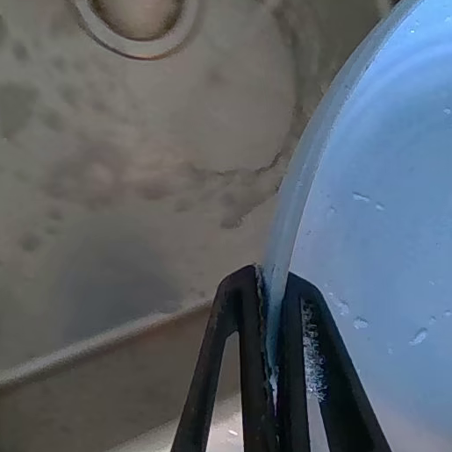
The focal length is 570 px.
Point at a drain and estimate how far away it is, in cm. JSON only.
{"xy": [139, 22], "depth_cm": 45.7}
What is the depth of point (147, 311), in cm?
47.0
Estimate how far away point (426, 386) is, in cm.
18.3
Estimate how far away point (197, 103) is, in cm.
47.6
